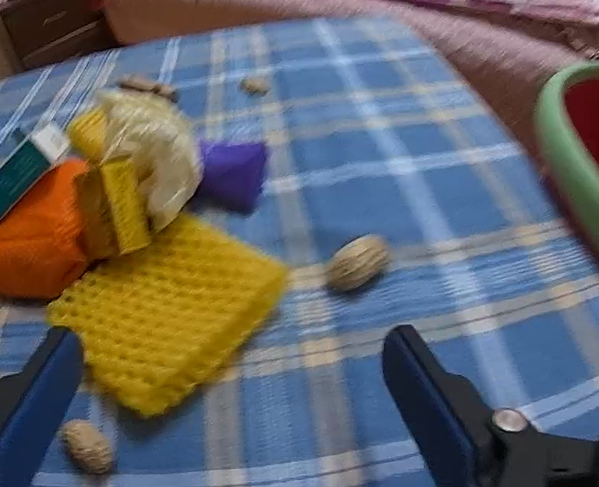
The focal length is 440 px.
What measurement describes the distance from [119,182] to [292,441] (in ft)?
0.409

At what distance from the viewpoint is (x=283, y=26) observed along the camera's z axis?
0.418 meters

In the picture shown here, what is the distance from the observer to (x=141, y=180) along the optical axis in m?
0.183

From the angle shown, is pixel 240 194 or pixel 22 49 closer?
pixel 240 194

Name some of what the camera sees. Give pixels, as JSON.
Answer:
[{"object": "yellow foam net", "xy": [164, 310]}]

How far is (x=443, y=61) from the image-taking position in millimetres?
336

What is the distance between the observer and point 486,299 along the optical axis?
17.6 centimetres

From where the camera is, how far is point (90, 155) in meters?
0.265

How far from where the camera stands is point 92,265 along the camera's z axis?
19.2cm

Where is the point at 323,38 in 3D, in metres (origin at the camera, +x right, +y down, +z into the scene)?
(0.027, -0.193, 0.385)

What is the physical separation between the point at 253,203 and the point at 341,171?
0.175 ft

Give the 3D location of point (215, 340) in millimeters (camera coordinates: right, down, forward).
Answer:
(-30, 35, 153)

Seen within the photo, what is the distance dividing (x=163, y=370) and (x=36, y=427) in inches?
2.66

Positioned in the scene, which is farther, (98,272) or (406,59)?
(406,59)

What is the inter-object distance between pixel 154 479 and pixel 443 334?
12.1 centimetres

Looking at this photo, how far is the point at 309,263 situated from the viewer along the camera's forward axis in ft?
0.647

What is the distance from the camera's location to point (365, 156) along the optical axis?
0.249 m

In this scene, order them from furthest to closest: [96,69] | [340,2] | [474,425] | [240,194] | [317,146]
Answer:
[340,2] → [96,69] → [317,146] → [240,194] → [474,425]
